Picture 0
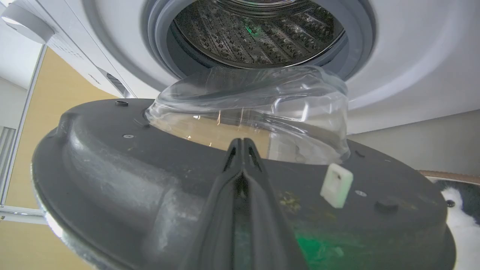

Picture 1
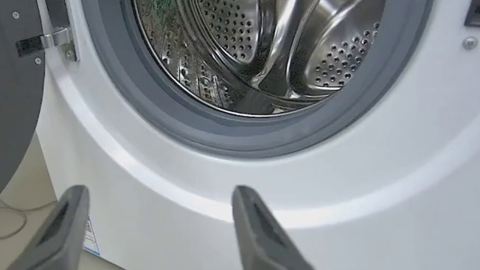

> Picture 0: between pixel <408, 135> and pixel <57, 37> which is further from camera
My answer is pixel <408, 135>.
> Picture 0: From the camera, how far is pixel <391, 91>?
That's 300 millimeters.
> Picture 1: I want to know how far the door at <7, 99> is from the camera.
Its depth is about 394 millimeters.
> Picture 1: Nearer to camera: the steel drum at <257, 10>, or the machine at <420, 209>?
The machine is closer.
